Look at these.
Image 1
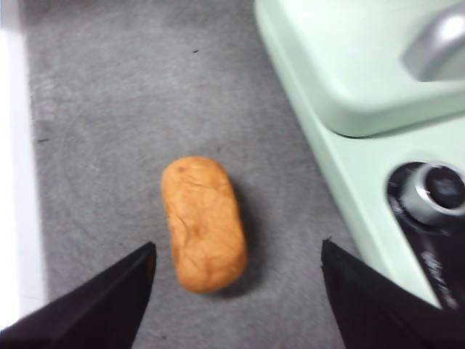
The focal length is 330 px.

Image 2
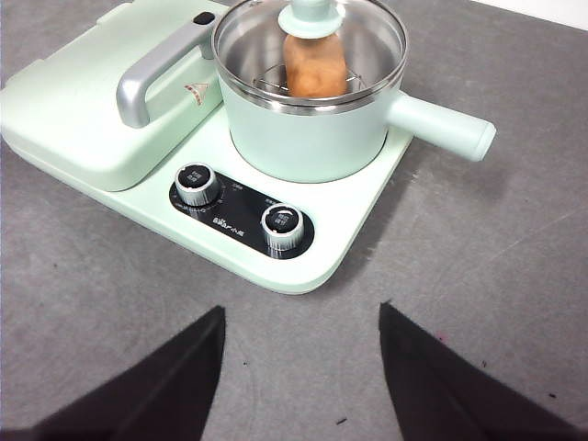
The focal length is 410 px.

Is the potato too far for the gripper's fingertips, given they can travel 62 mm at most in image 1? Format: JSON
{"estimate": true}
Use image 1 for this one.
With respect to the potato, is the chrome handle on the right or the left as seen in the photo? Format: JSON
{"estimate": "right"}
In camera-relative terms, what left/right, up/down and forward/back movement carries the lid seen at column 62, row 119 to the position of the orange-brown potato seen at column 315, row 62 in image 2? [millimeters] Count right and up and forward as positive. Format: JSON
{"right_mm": 221, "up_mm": 40, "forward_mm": -30}
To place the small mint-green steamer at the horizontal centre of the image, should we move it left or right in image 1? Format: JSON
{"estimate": "left"}
